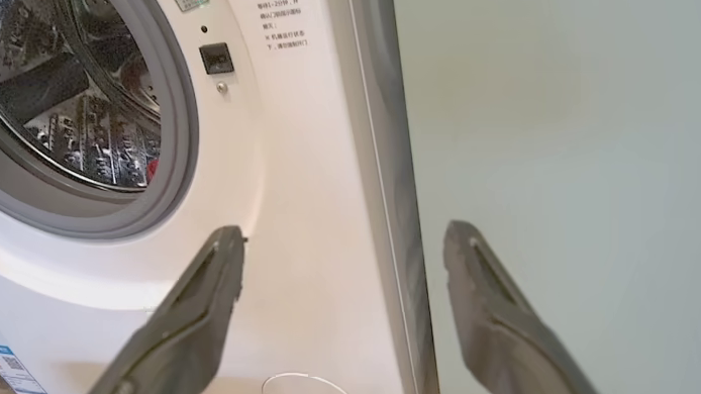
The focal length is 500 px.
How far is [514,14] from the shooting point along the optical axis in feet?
0.961

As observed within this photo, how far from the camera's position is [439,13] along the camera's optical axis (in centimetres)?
30.0

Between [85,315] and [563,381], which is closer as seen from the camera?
[563,381]

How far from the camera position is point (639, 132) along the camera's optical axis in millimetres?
323

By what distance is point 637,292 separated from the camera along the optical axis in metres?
0.400

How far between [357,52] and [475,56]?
0.254 feet

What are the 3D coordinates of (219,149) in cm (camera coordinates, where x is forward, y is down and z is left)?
(40.8, -4.0, 10.9)

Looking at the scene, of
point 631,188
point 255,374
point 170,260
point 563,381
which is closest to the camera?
point 563,381

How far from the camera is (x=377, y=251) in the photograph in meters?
0.418

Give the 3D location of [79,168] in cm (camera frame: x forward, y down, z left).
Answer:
(59.3, -3.5, 33.1)

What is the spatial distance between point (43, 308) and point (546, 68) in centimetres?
58.8

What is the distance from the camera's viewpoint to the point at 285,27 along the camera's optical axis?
12.42 inches

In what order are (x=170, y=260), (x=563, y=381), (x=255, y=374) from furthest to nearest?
(x=255, y=374) > (x=170, y=260) > (x=563, y=381)

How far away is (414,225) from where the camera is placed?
42.1 centimetres

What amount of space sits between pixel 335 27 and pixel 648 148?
0.221m

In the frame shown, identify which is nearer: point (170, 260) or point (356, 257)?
point (356, 257)

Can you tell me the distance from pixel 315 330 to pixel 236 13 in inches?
12.14

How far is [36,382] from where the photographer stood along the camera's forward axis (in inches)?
27.31

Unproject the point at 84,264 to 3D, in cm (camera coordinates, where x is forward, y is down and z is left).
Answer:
(53.7, 7.3, 28.9)

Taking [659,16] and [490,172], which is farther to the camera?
[490,172]

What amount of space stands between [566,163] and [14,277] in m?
0.579

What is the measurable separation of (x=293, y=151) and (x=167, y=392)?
0.309 metres

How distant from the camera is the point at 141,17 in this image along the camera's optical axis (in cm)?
34.7
